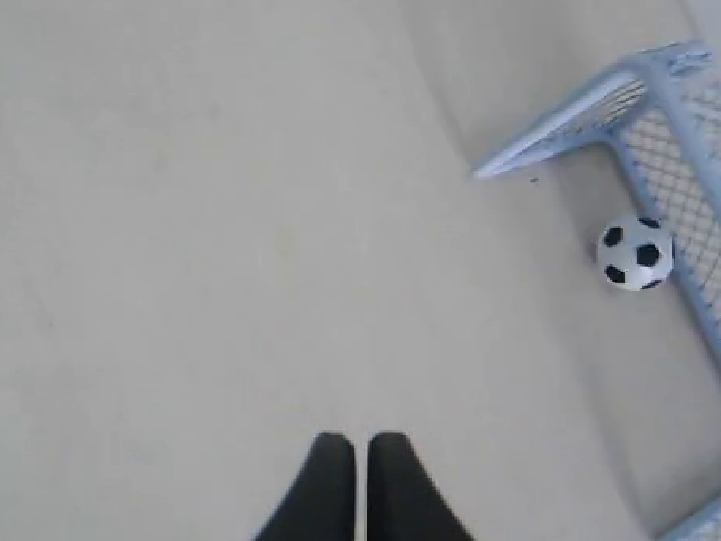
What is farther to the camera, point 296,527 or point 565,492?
point 565,492

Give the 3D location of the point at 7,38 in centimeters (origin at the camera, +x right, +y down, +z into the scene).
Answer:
(-13.2, -8.7, 29.8)

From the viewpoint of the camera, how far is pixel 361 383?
0.313 metres

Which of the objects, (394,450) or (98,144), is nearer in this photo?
(394,450)

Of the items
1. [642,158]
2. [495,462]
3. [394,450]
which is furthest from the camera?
[642,158]

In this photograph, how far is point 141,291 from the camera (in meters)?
0.292

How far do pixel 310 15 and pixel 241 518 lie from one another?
0.697 feet

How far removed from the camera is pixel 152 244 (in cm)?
29.8

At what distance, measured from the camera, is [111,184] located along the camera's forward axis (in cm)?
29.8

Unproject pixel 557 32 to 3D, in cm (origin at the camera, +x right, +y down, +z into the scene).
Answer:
(9.8, -11.9, 39.2)

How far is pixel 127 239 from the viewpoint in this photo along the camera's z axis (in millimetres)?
295

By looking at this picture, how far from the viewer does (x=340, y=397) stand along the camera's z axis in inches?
12.14

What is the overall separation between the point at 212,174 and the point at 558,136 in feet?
0.542

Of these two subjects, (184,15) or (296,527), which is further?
(184,15)

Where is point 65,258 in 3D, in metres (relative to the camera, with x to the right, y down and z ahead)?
(-0.107, -0.004, 0.286)

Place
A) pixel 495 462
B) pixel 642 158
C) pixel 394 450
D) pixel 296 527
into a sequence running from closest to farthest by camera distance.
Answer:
1. pixel 296 527
2. pixel 394 450
3. pixel 495 462
4. pixel 642 158

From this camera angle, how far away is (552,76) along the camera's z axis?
0.383 metres

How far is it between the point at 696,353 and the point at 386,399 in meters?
0.162

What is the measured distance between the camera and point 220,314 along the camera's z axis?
11.82 inches

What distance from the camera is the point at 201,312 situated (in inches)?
11.74

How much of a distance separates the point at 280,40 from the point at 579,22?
160mm

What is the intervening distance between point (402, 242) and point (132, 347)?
0.119 metres

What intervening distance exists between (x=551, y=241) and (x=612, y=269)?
3.4 centimetres
